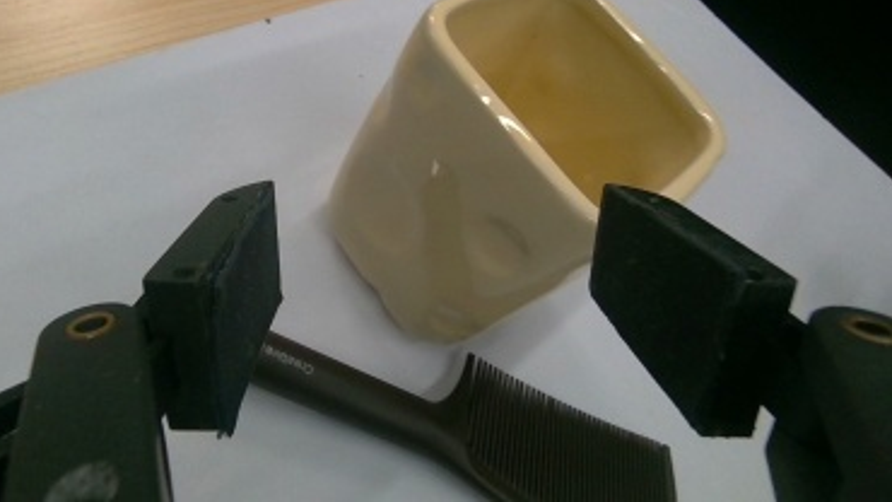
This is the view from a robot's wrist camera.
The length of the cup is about 13.0 centimetres.
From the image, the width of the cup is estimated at 7.7 centimetres.
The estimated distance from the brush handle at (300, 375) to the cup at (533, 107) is 13.3 centimetres.
